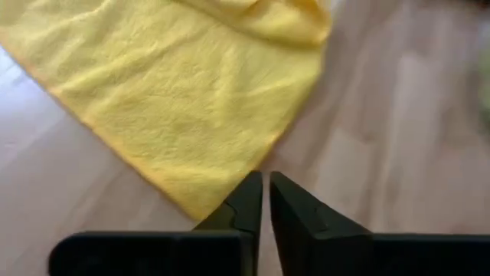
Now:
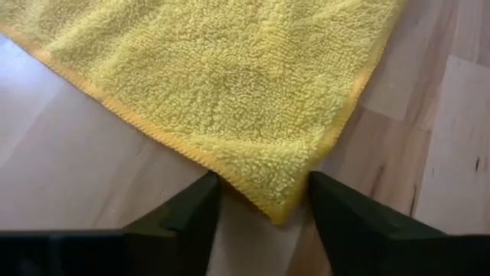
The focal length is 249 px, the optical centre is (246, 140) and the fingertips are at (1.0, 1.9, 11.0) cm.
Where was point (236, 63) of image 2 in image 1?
[193, 115]
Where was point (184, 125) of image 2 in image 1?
[149, 152]
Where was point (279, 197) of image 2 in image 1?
[203, 207]
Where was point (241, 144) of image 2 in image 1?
[186, 169]
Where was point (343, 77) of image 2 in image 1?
[263, 132]
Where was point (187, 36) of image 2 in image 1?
[162, 93]
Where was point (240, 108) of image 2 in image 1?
[190, 145]
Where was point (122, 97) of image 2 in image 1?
[108, 128]
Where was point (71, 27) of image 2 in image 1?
[80, 76]
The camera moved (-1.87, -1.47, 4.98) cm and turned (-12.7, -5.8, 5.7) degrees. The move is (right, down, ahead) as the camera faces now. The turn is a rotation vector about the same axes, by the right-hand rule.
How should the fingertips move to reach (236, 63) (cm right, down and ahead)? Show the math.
In image 1: (193, 115)
Lens distortion: small
Corrected for the turn = (193, 115) rotated by (12.7, 5.8, -5.7) degrees = (212, 62)
Shift in x = 212 - 236 = -24 px
Pixels from centre = 212 - 246 = -34 px
Depth = (focal length * move right - pixels from centre * move ahead) / shift = (249 * (-1.87) - (-34) * 4.98) / (-24) = (-465.63 - (-169.32)) / (-24) = -296.31 / (-24) = 12.3 cm
Right of the camera = (x - centre x) * depth / focal length = (236 - 246) * 12.3 / 249 = -0.5 cm
Down from the camera = (y - centre y) * depth / focal length = (63 - 140) * 12.3 / 249 = -3.8 cm
From the fingertips = (right, down, depth) - fingertips = (-0.5, -3.8, 12.3) - (1.0, 1.9, 11.0) = (-1.5, -5.7, 1.3) cm
Is that point where the fingertips would close? no
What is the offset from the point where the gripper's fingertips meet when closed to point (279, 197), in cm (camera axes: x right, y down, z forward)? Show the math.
In image 1: (203, 207)
Lens distortion: small
Corrected for the turn = (203, 207) rotated by (12.7, 5.8, -5.7) degrees = (234, 152)
Shift in x = 234 - 279 = -45 px
Pixels from centre = 234 - 246 = -12 px
Depth = (focal length * move right - pixels from centre * move ahead) / shift = (249 * (-1.87) - (-12) * 4.98) / (-45) = (-465.63 - (-59.76)) / (-45) = -405.87 / (-45) = 9.0 cm
Right of the camera = (x - centre x) * depth / focal length = (279 - 246) * 9.0 / 249 = 1.2 cm
Down from the camera = (y - centre y) * depth / focal length = (197 - 140) * 9.0 / 249 = 2.1 cm
From the fingertips = (right, down, depth) - fingertips = (1.2, 2.1, 9.0) - (1.0, 1.9, 11.0) = (0.2, 0.2, -2.0) cm
Is that point where the fingertips would close? yes
